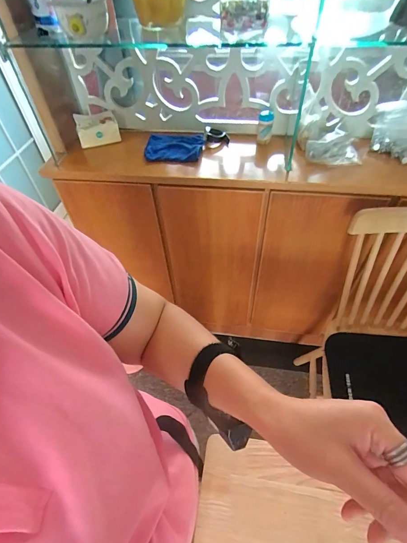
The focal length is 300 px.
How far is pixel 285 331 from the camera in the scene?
1.307m

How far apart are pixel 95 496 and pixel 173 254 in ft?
2.773

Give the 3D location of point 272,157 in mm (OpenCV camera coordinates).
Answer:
(228, -376, 1019)

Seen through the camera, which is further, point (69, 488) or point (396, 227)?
point (396, 227)

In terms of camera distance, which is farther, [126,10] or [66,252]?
[126,10]

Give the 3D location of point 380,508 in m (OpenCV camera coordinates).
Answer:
(0.106, 0.142, 0.176)

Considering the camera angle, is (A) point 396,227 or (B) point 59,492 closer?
(B) point 59,492

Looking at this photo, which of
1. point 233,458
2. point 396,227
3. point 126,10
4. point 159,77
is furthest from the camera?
point 159,77

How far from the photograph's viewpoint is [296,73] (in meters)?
0.849

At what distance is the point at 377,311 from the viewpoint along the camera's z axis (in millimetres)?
993

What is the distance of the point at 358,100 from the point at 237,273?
2.007 feet

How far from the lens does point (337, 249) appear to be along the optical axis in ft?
2.980

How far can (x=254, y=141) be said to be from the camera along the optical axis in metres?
0.994

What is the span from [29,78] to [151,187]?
1.433 ft

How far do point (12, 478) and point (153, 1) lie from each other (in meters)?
0.994

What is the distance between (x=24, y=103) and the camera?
1687 millimetres

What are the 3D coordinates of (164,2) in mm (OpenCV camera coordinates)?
(-95, -651, 766)

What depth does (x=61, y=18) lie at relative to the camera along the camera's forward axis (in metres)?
0.742

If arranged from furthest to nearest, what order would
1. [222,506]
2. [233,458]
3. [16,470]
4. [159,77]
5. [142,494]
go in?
[159,77], [233,458], [222,506], [142,494], [16,470]

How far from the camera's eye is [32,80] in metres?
0.856

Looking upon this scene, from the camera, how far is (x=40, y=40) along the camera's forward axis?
2.557 ft

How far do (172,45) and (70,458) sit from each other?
106.1 centimetres

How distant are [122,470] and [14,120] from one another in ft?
6.947
